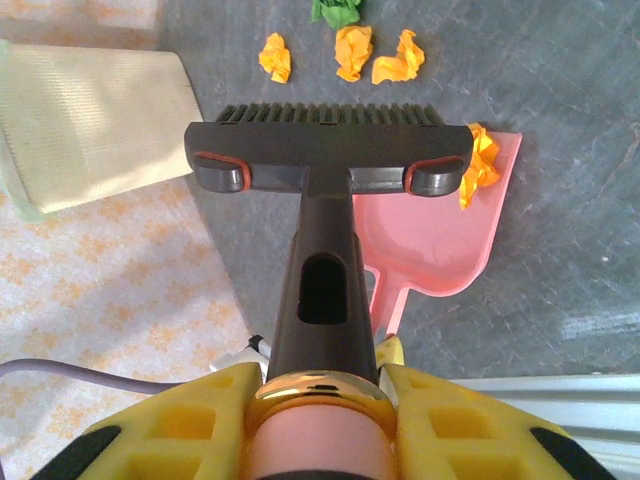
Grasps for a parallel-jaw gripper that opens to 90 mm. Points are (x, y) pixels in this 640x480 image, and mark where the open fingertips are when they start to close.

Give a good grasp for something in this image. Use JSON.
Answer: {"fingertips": [[389, 28], [421, 105]]}

